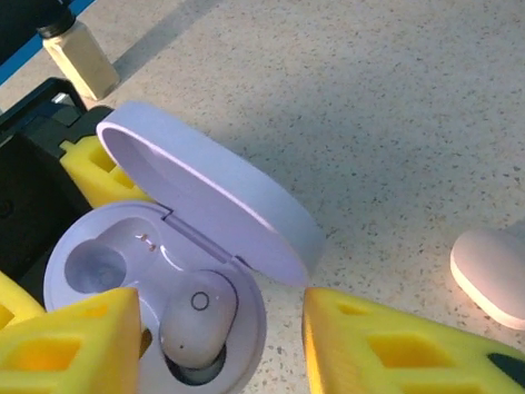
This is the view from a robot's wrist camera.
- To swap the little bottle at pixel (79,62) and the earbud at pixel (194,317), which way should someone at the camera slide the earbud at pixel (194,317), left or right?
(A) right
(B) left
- B
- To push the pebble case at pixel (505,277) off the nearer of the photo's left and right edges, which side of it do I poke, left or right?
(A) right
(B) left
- B
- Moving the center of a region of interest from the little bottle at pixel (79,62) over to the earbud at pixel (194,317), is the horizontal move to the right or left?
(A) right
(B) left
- A
